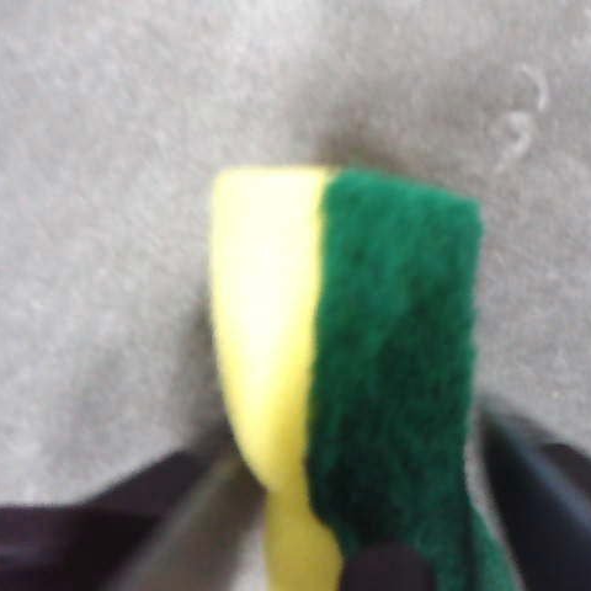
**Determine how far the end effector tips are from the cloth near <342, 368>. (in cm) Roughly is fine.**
The fingertips are 4 cm from the cloth near <342, 368>.

